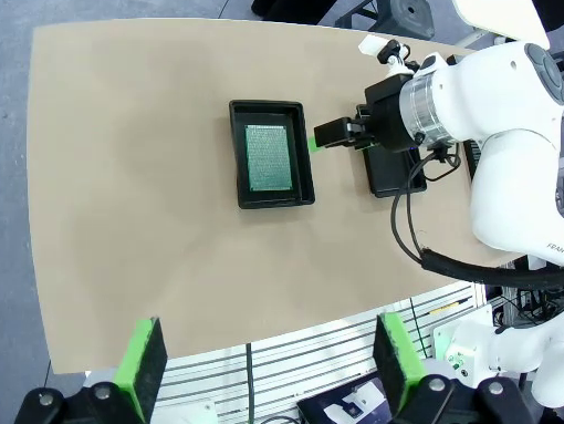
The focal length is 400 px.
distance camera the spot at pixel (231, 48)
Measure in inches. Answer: around 27.8 in
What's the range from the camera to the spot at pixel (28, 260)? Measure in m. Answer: around 1.239 m
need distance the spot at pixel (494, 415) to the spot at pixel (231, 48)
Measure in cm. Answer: around 73.7 cm
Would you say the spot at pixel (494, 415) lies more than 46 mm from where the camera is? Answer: yep
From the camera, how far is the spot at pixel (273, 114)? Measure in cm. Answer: around 71.8 cm
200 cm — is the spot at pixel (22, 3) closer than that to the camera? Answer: yep
